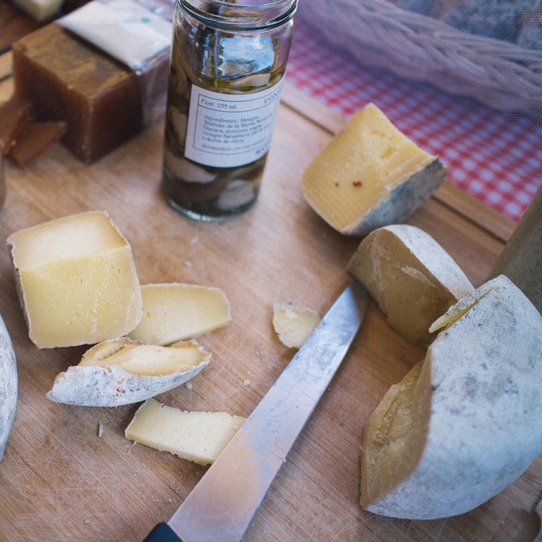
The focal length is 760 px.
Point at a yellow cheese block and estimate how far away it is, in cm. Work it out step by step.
Pixel: (76, 281)
Opposite edges: (46, 223), (105, 340)
Apparent size = √((105 − 46)² + (340 − 223)²) = 131 px
Physical size ≈ 6.2 cm
Depth = focal length × physical size / apparent size = 760 × 6.2 / 131 = 36.0 cm
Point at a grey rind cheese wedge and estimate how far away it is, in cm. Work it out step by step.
Pixel: (465, 410)
Opposite edges: (389, 514), (536, 312)
Apparent size = √((536 − 389)² + (514 − 312)²) = 250 px
Physical size ≈ 10.3 cm
Depth = focal length × physical size / apparent size = 760 × 10.3 / 250 = 31.3 cm
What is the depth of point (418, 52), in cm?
50.1
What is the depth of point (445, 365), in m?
0.312
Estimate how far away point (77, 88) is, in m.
0.426
